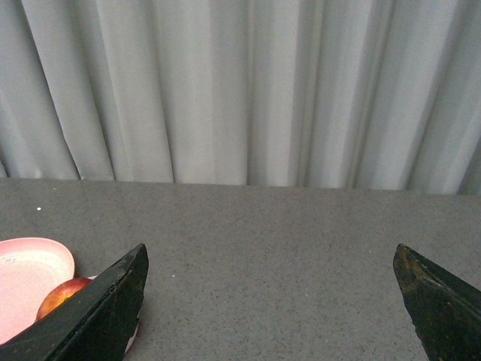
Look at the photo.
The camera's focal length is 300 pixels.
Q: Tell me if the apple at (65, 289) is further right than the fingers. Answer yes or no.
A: no
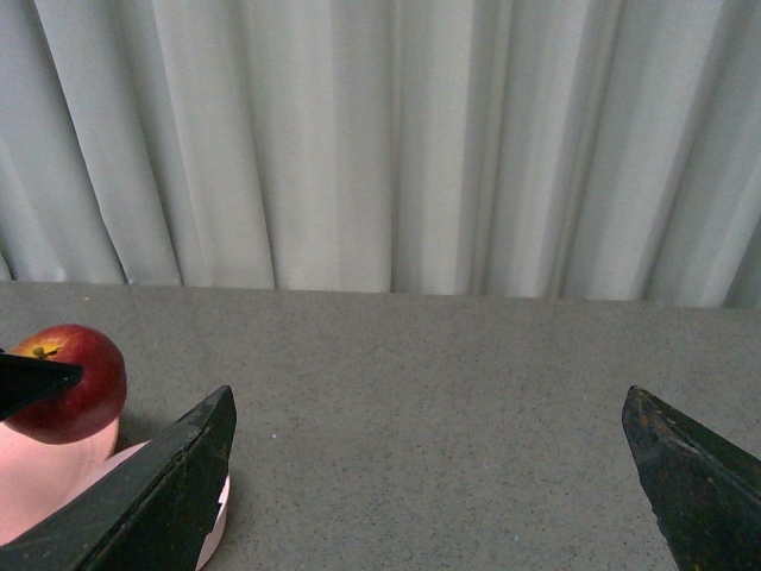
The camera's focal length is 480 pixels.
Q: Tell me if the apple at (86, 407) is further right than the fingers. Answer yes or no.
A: no
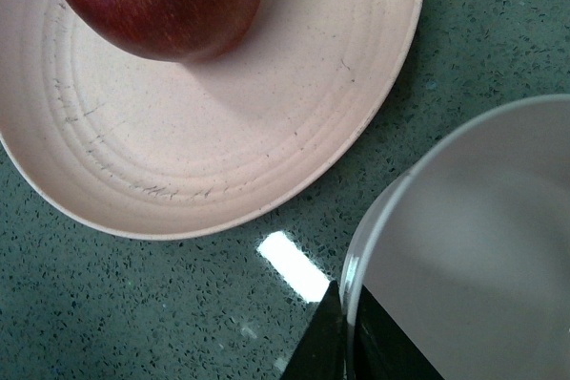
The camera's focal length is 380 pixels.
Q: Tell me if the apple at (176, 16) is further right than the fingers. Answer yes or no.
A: no
